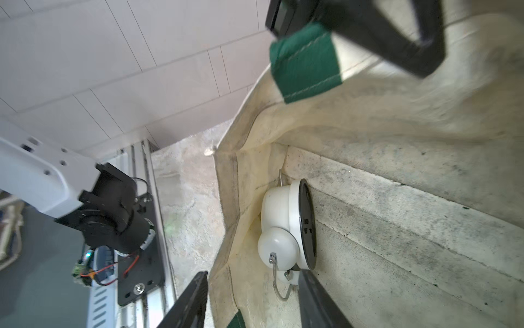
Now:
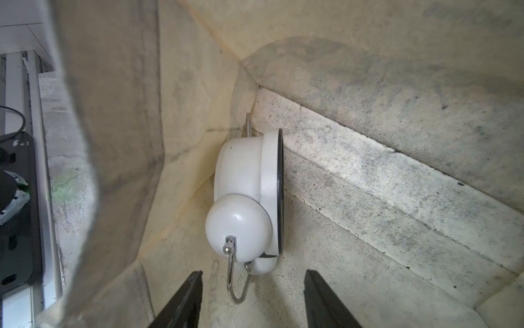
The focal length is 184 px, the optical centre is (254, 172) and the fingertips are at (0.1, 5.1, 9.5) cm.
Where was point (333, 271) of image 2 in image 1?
[362, 286]
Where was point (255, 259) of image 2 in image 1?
[292, 272]
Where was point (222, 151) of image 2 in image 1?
[265, 199]
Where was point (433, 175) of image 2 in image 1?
[439, 202]
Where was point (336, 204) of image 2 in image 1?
[360, 230]
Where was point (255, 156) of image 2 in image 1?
[285, 200]
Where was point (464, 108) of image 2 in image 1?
[437, 154]
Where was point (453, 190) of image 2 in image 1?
[460, 213]
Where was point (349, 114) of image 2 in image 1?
[356, 160]
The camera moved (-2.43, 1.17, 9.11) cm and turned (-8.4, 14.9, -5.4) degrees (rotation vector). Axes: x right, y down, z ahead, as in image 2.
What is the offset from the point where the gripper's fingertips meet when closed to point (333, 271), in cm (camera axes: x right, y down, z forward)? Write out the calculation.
Match in image 1: (362, 286)
Lens distortion: small
Corrected for the turn = (362, 286) rotated by (8.4, -14.9, 5.4) degrees = (292, 249)
Shift in x = 292 - 333 = -41 px
Pixels from centre = 292 - 254 = 38 px
Depth = (focal length * move right - pixels from centre * move ahead) / shift = (184 * (-2.43) - 38 * 9.11) / (-41) = (-447.12 - 346.18) / (-41) = -793.3 / (-41) = 19.3 cm
Right of the camera ≈ 8.3 cm
Down from the camera ≈ 9.7 cm
Offset = (right, down, depth) - fingertips = (8.3, 9.7, 19.3) - (0.1, 5.1, 9.5) = (8.2, 4.6, 9.8) cm
Between the fingers? no
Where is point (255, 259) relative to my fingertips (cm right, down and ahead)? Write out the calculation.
Match in image 1: (292, 272)
Lens distortion: small, but non-square pixels can throw off triangulation
Depth by eye ≈ 16.0 cm
Right of the camera ≈ 0.1 cm
Down from the camera ≈ 7.1 cm
Offset = (right, down, depth) - fingertips = (0.1, 7.1, 16.0) - (0.1, 5.1, 9.5) = (0.0, 2.0, 6.5) cm
Between the fingers? no
